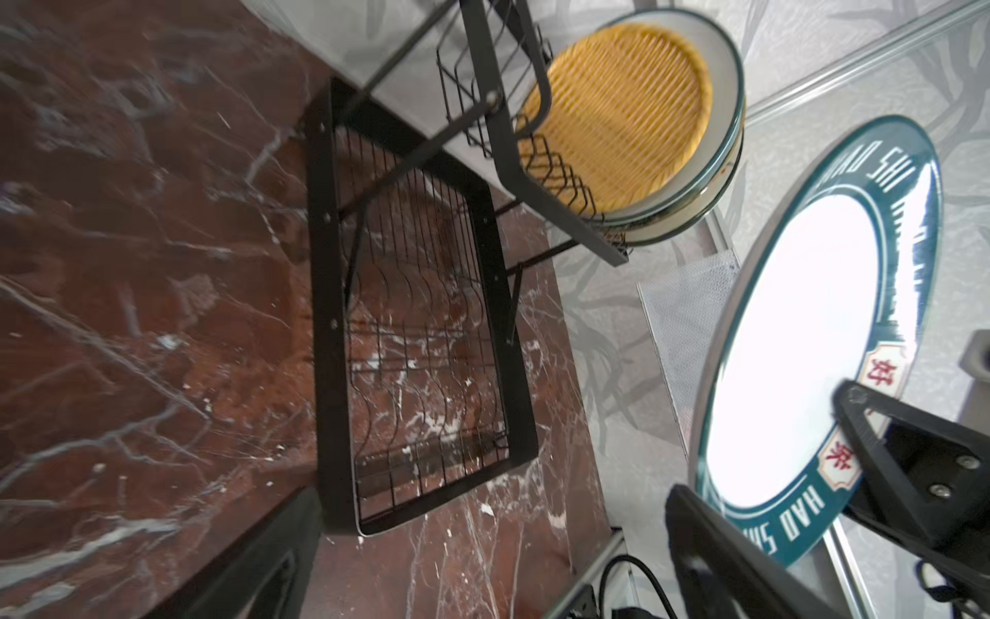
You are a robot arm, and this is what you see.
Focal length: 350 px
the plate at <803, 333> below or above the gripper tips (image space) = above
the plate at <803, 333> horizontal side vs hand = right
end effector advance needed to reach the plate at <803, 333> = 9 cm
